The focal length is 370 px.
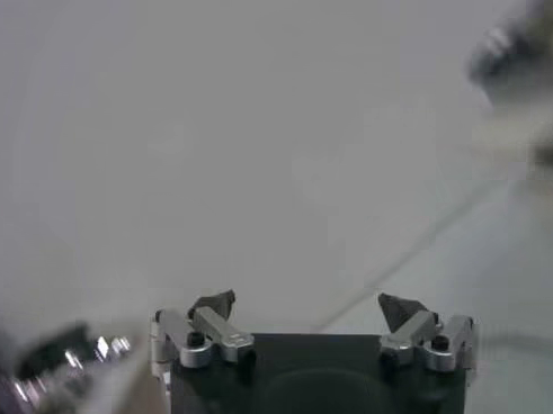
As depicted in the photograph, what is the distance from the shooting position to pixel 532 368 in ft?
0.959

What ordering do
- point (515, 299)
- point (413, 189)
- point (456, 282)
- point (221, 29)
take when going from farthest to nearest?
1. point (413, 189)
2. point (221, 29)
3. point (456, 282)
4. point (515, 299)

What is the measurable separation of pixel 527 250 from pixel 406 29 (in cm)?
34.1

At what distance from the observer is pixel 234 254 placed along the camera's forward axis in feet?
1.987

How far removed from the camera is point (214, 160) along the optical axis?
57.1cm

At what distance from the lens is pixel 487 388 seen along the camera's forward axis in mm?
312

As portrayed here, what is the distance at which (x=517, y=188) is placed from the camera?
47.5 centimetres

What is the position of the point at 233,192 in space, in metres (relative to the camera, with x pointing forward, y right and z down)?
(0.582, -0.066, -0.022)

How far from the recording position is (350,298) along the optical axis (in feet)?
2.024

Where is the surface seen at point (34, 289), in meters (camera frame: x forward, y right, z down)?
(0.629, -0.402, 0.137)

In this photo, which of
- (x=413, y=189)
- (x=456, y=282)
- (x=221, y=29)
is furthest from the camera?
(x=413, y=189)

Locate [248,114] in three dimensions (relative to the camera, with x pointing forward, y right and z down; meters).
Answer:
(0.554, -0.041, -0.138)

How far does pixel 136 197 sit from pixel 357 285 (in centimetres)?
38.2

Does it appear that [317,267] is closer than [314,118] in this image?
No

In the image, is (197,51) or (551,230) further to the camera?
(197,51)

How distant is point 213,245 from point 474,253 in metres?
0.382

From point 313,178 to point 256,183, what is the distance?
8.9 centimetres

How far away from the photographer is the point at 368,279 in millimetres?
608

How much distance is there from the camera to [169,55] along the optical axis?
1.767ft

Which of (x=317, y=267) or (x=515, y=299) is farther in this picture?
(x=317, y=267)

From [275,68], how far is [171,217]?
279 mm

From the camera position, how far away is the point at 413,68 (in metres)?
0.532

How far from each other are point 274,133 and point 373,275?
0.281m
